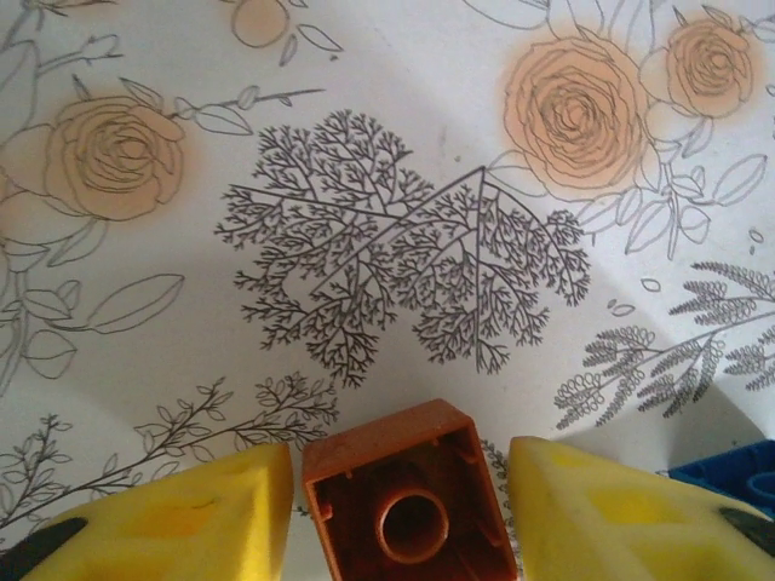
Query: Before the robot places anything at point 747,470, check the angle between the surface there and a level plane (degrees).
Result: 85
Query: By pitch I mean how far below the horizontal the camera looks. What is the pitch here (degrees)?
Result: 80
